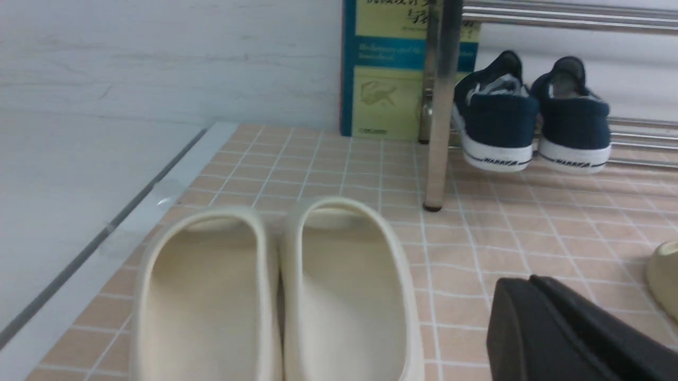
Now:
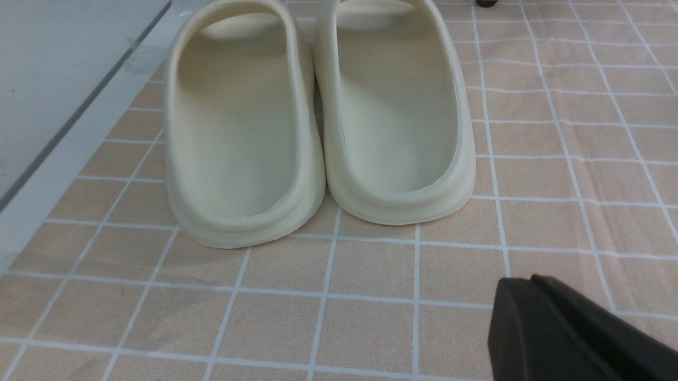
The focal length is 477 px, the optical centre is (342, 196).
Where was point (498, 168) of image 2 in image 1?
[444, 374]
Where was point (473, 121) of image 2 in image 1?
[422, 324]
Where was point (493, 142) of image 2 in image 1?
[440, 346]
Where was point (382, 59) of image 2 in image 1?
[341, 261]
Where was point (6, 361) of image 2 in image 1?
out of view
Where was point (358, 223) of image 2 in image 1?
out of view
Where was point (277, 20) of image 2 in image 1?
[251, 225]
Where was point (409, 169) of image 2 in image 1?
[362, 375]
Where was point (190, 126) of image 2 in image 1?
[159, 321]
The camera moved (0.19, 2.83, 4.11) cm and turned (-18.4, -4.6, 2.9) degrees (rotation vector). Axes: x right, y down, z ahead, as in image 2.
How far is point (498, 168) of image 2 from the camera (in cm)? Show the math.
In image 1: (444, 374)
Lens distortion: small
Without the rotation = (444, 374) rotated by (18.4, 4.6, -2.9) degrees = (482, 209)
Parallax in y = 209 - 168 = 41 px
Pixels from centre = 209 - 196 = 13 px
Depth = (focal length * move down - pixels from centre * move ahead) / parallax = (477 * 2.83 - 13 * 4.11) / 41 = (1349.91 - 53.43) / 41 = 1296.48 / 41 = 31.6 cm
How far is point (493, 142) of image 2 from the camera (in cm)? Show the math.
In image 1: (440, 346)
Lens distortion: small
Without the rotation = (440, 346) rotated by (18.4, 4.6, -2.9) degrees = (479, 184)
Parallax in y = 184 - 142 = 42 px
Pixels from centre = 184 - 196 = -12 px
Depth = (focal length * move down - pixels from centre * move ahead) / parallax = (477 * 2.83 - (-12) * 4.11) / 42 = (1349.91 - (-49.32)) / 42 = 1399.23 / 42 = 33.3 cm
